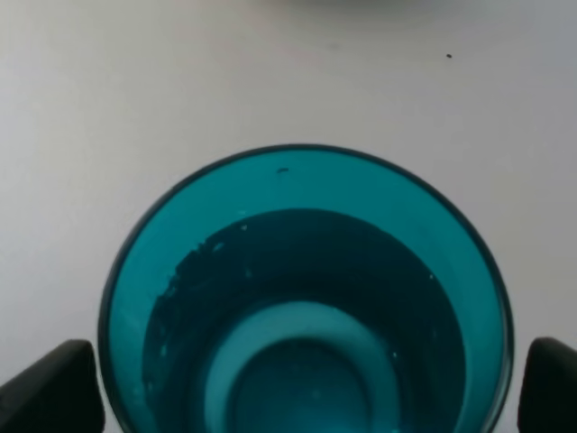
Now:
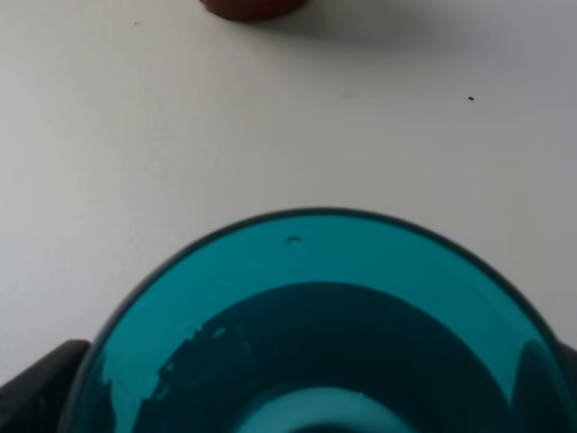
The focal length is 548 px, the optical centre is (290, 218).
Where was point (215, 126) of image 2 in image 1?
[206, 70]
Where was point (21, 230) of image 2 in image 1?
[21, 160]
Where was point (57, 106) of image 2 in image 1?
[51, 43]
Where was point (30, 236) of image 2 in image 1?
[29, 167]
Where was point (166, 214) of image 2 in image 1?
[159, 151]
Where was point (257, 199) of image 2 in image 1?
[244, 141]
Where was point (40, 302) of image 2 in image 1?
[41, 227]
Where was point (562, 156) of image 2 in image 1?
[525, 113]
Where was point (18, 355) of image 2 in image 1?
[23, 274]
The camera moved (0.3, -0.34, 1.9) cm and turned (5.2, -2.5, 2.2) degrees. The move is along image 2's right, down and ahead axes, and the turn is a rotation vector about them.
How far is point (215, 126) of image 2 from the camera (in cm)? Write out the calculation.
In image 1: (206, 70)
Lens distortion: small
Without the rotation = (206, 70) rotated by (-5.2, 2.5, -2.2) degrees = (227, 126)
Shift in x = 227 - 215 = 12 px
Pixels from centre = 227 - 290 = -63 px
Depth = (focal length * move right - pixels from centre * move ahead) / shift = (548 * 0.3 - (-63) * 1.9) / 12 = (164.4 - (-119.7)) / 12 = 284.1 / 12 = 23.7 cm
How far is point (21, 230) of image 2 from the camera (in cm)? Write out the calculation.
In image 1: (21, 160)
Lens distortion: small
Without the rotation = (21, 160) rotated by (-5.2, 2.5, -2.2) degrees = (50, 220)
Shift in x = 50 - 21 = 29 px
Pixels from centre = 50 - 290 = -240 px
Depth = (focal length * move right - pixels from centre * move ahead) / shift = (548 * 0.3 - (-240) * 1.9) / 29 = (164.4 - (-456)) / 29 = 620.4 / 29 = 21.4 cm
